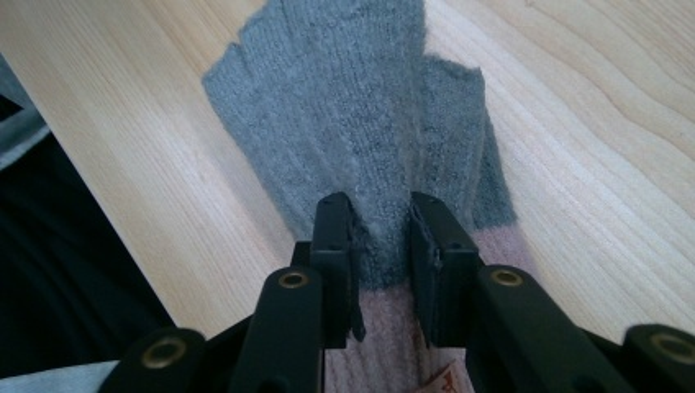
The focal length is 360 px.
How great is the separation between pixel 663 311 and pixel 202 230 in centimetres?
21.1

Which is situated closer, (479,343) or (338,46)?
(479,343)

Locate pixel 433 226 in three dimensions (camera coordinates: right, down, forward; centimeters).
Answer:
(2.0, 0.7, 8.2)

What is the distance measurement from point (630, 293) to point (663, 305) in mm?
13

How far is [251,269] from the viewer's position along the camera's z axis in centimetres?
17.2

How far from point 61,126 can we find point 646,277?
0.980 ft

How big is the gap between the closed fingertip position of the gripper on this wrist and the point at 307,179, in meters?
0.024

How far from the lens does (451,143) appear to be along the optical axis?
0.396 feet

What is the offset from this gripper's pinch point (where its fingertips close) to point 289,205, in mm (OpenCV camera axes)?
(-29, -3, 12)

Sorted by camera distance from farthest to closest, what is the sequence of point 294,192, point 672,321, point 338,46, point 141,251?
point 141,251
point 672,321
point 294,192
point 338,46

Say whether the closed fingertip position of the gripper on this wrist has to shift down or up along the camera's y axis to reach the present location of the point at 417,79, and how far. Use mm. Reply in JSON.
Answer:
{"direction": "up", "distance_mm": 43}

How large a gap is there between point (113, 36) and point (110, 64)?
0.65 inches

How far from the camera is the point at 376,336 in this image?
0.315ft

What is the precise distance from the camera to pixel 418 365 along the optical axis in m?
0.096

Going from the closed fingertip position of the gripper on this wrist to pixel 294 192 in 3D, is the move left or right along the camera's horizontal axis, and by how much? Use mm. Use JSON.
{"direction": "left", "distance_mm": 26}

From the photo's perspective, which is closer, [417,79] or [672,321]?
[417,79]

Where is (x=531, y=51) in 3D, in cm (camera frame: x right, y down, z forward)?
(8.9, -7.0, 17.0)

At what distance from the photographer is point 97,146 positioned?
0.625ft

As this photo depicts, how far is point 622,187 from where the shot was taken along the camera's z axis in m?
0.158

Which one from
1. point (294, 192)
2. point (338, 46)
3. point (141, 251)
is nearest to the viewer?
point (338, 46)

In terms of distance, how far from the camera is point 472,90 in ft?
0.434

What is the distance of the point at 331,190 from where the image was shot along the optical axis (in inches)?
4.20

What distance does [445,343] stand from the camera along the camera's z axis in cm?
7.8

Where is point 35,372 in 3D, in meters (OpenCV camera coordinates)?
(-0.160, 0.091, 0.182)

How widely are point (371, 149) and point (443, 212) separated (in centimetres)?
2.4

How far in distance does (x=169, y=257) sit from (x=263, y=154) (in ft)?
0.307
